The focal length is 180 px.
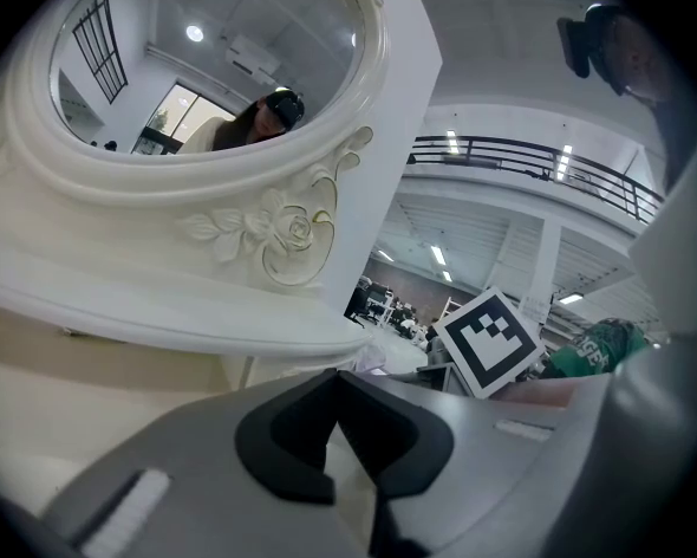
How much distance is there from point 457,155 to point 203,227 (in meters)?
3.633

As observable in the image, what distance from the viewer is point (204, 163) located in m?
0.129

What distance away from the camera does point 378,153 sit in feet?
1.220

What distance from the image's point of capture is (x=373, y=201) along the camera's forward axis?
1.374 feet

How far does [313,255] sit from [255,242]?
0.325 ft

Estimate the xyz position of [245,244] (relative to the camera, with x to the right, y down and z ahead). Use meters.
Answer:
(-0.130, -0.045, 0.203)

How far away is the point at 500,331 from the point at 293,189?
10.81 inches

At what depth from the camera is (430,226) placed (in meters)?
3.491

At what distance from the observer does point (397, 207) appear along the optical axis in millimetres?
3526

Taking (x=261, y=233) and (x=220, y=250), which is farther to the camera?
(x=261, y=233)

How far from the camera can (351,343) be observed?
0.653ft

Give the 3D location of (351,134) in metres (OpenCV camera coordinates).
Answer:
(0.008, -0.237, 0.248)

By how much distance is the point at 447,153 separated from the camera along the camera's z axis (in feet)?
8.285

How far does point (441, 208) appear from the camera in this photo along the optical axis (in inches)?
106.92

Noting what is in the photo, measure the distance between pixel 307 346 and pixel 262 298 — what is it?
107mm

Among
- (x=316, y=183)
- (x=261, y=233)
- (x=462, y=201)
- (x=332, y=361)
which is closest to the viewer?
(x=332, y=361)

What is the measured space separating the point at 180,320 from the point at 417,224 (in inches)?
158.98

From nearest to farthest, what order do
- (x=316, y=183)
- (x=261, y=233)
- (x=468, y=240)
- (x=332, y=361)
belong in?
(x=332, y=361), (x=261, y=233), (x=316, y=183), (x=468, y=240)

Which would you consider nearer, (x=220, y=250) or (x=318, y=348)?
(x=318, y=348)

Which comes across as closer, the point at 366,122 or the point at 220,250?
the point at 220,250

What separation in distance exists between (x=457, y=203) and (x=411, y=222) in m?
1.431

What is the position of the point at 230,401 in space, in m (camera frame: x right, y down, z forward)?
(-0.050, 0.053, 0.058)

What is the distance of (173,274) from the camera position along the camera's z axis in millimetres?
145
